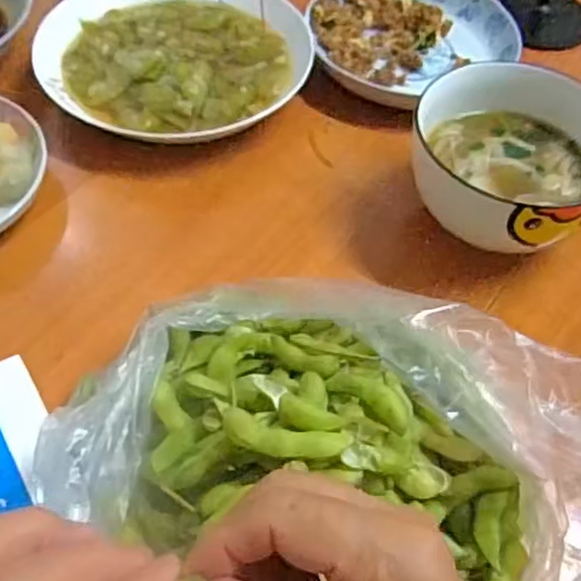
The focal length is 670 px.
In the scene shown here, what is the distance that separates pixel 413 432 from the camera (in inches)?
12.69

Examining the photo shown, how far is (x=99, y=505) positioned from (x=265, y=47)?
400mm

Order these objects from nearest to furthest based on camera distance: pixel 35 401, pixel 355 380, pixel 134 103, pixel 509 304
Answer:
1. pixel 355 380
2. pixel 35 401
3. pixel 509 304
4. pixel 134 103

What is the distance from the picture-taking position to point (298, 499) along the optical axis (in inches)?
7.89

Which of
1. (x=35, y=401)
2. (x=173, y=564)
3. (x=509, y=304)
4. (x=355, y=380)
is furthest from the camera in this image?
(x=509, y=304)

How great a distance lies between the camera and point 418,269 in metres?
0.465

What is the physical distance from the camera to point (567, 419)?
0.292 m

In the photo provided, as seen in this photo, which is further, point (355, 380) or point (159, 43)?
point (159, 43)

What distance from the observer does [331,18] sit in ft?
1.974

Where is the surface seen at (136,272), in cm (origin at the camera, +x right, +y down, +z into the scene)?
(-10.1, -1.1, 45.5)

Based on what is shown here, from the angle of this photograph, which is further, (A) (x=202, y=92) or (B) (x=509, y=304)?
(A) (x=202, y=92)

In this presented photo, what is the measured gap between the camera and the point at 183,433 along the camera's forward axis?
33.4 centimetres

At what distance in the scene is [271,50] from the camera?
22.55 inches

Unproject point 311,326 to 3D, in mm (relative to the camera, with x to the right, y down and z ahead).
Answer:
(12, 22, 394)

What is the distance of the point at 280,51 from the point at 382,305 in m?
0.282

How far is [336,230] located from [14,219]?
0.215 metres

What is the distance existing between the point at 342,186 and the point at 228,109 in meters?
0.103

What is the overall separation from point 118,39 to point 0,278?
0.235 m

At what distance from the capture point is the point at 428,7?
0.611 metres

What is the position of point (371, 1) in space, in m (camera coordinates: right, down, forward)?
(0.073, -0.252, 0.621)

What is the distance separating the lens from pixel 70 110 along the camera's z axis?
513mm

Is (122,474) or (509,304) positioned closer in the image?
(122,474)
